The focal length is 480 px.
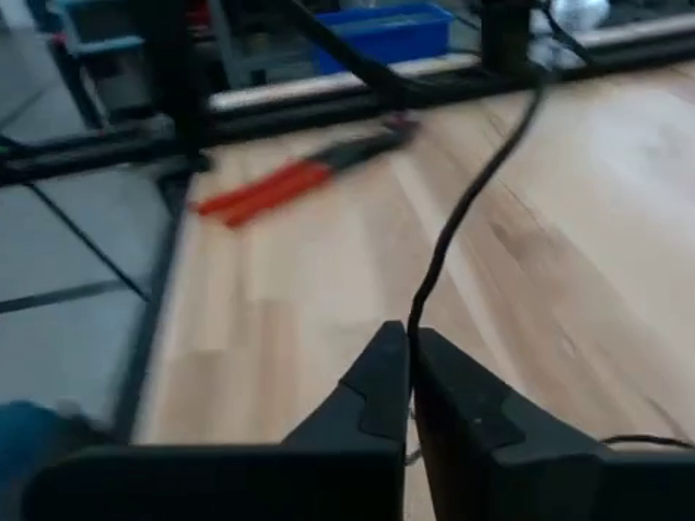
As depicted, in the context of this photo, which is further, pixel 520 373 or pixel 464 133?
pixel 464 133

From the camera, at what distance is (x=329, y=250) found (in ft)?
1.124

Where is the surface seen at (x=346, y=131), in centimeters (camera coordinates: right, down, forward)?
(0.0, -13.7, 50.9)

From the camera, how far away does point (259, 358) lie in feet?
0.883

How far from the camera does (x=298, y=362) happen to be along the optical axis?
0.263 metres

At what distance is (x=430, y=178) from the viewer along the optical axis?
0.405 metres

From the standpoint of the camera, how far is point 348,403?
68mm

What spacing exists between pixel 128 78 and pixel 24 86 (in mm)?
2217

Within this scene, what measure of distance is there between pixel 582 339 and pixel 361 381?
0.213 metres

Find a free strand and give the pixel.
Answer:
[473, 187]

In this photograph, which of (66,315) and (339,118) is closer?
(339,118)

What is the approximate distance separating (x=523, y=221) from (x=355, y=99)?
0.283 m

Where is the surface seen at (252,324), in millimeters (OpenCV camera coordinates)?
(-57, 39, 292)

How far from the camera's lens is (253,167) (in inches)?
18.51

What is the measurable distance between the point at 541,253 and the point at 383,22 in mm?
1813

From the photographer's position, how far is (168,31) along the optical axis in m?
0.450

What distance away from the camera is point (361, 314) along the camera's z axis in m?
0.286

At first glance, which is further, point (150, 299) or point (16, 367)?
point (16, 367)
